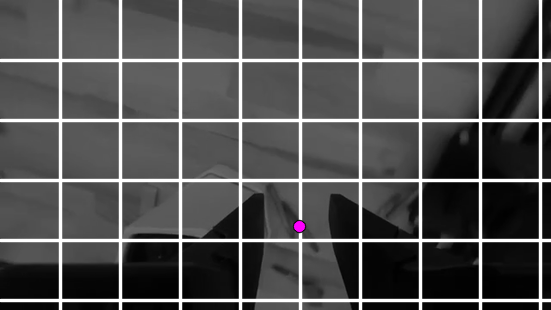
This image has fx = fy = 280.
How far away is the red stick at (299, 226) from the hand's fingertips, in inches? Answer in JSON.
{"answer_in": 10.6}
